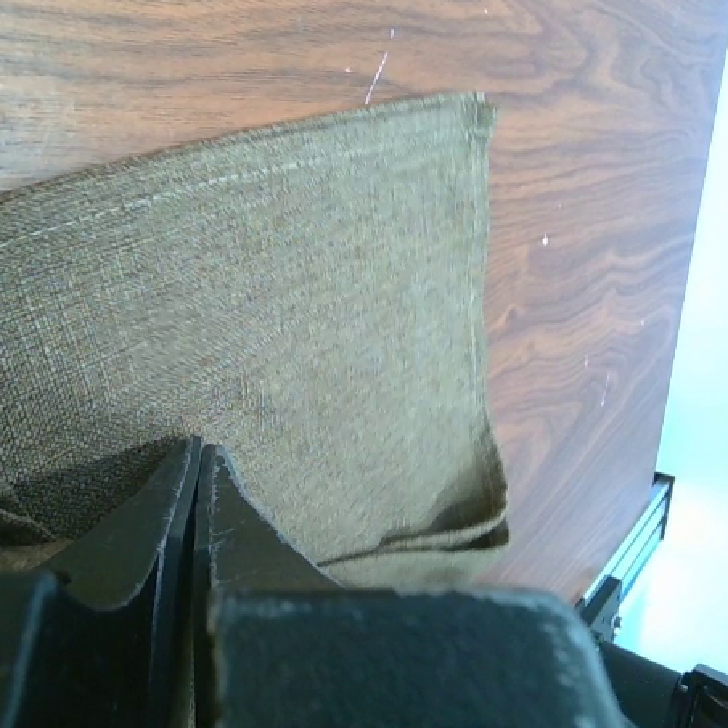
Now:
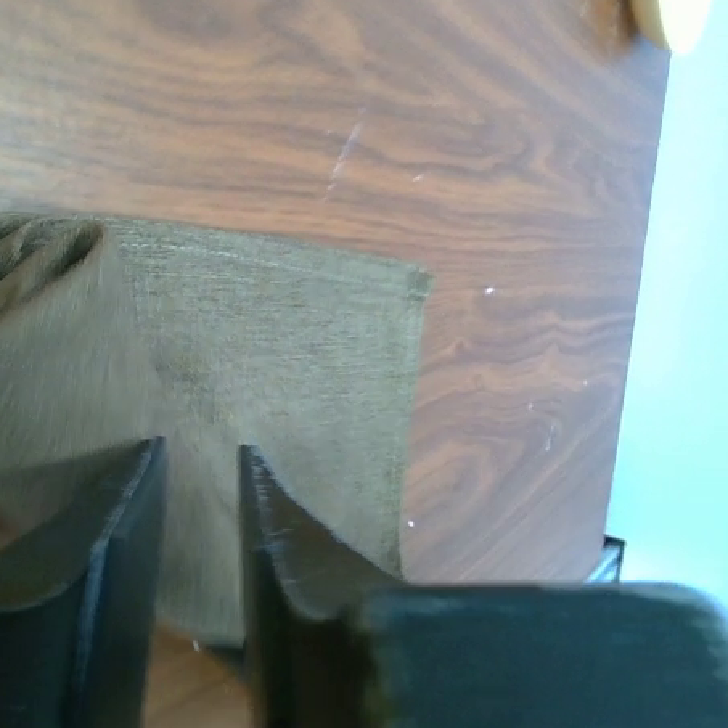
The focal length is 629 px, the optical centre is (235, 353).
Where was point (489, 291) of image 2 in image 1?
[544, 242]
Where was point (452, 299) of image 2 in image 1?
[504, 261]
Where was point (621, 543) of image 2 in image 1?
[670, 479]
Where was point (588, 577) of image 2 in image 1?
[638, 521]
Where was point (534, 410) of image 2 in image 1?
[590, 366]
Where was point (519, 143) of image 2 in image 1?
[581, 51]
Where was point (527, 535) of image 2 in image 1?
[580, 500]
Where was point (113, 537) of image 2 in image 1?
on the gripper
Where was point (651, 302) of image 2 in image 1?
[711, 218]
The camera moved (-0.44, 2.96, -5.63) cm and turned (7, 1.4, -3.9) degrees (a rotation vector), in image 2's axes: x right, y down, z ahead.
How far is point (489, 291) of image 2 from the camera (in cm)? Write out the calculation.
In image 1: (544, 242)
Lens distortion: small
Corrected for the turn = (544, 242) rotated by (-7, -1.4, 3.9) degrees = (526, 341)
Parallax in y = 341 − 291 = 50 px
Pixels from centre = 341 − 353 = -12 px
Depth = (focal length × move down − pixels from centre × move ahead) ÷ parallax = (629 × 2.96 − (-12) × (-5.63)) ÷ 50 = (1861.84 − 67.56) ÷ 50 = 1794.28 ÷ 50 = 35.9 cm
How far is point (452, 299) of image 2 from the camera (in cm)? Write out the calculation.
In image 1: (504, 261)
Lens distortion: small
Corrected for the turn = (504, 261) rotated by (-7, -1.4, 3.9) degrees = (487, 357)
Parallax in y = 357 − 299 = 58 px
Pixels from centre = 357 − 353 = 4 px
Depth = (focal length × move down − pixels from centre × move ahead) ÷ parallax = (629 × 2.96 − 4 × (-5.63)) ÷ 58 = (1861.84 − (-22.52)) ÷ 58 = 1884.36 ÷ 58 = 32.5 cm
